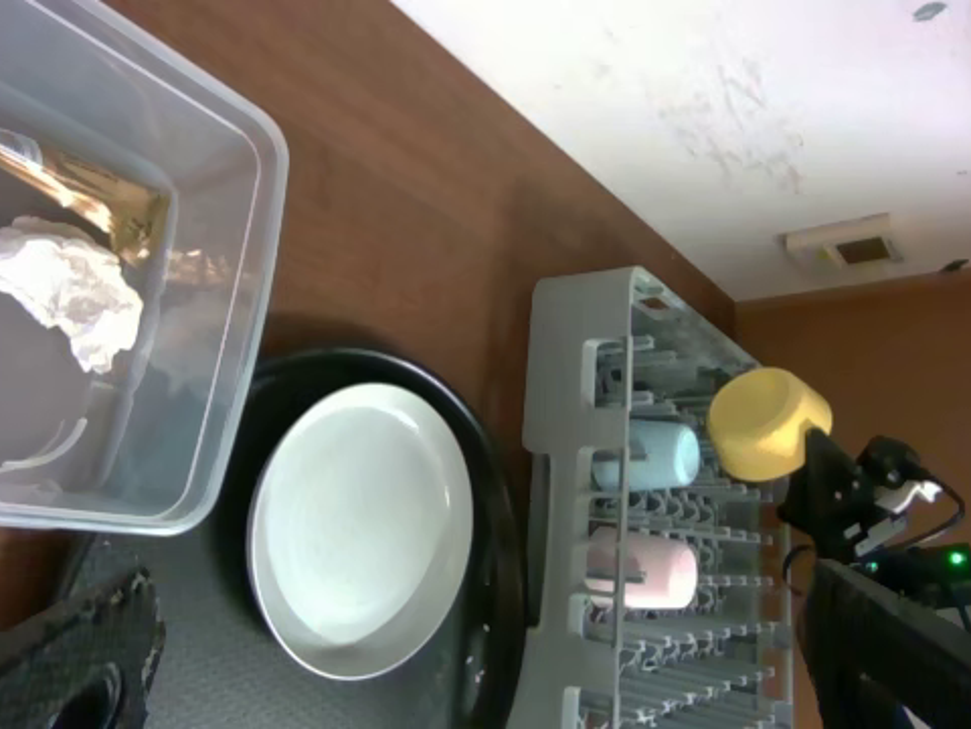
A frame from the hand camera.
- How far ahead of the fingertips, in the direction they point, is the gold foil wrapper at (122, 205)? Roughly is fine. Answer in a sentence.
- Moving straight along its axis, the tool tip reaches the level of the gold foil wrapper at (122, 205) after 0.24 meters.
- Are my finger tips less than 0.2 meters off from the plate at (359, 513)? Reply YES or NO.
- NO
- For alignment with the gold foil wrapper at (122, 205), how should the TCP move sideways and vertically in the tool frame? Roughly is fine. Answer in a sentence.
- The alignment correction needed for the gold foil wrapper at (122, 205) in the gripper frame is 0.17 meters to the left and 0.00 meters up.
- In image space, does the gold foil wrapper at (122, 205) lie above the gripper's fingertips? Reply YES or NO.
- YES.
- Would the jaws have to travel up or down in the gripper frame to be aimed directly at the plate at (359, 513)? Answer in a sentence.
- To aim directly at the plate at (359, 513), the end effector must shift, in its own frame, down.
